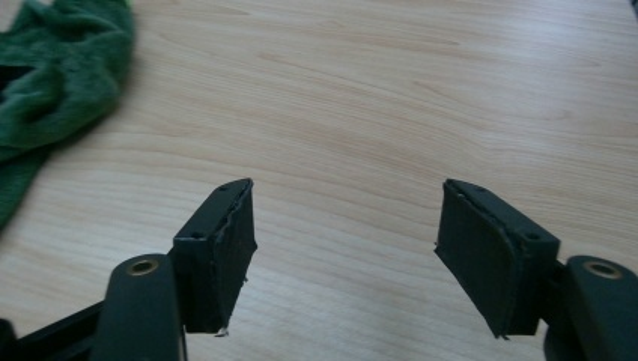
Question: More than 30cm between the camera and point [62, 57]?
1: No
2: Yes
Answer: 1: No

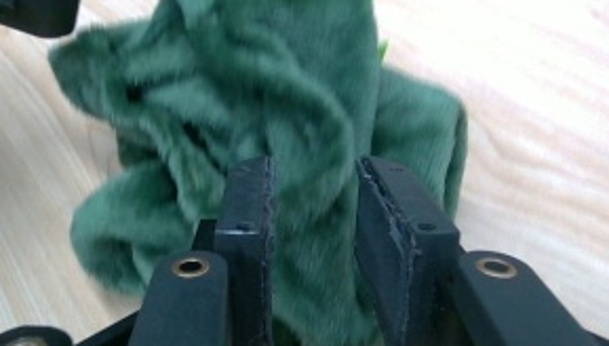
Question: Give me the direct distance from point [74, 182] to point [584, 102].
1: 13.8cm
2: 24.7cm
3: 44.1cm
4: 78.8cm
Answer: 2: 24.7cm

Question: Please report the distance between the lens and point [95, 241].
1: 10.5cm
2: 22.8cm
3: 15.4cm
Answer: 3: 15.4cm

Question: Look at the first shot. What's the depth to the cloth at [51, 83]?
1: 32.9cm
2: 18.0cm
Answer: 2: 18.0cm

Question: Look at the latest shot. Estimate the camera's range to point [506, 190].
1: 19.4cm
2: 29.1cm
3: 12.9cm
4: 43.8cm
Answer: 1: 19.4cm

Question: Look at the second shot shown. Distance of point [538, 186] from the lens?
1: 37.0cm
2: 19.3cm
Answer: 2: 19.3cm

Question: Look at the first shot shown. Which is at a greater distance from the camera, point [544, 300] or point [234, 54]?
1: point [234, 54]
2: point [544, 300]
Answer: 1: point [234, 54]

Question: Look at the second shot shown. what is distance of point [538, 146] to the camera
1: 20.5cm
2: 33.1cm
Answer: 1: 20.5cm

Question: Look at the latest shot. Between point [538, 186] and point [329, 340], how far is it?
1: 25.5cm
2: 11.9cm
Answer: 2: 11.9cm

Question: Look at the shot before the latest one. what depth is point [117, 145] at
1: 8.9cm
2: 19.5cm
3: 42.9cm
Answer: 2: 19.5cm

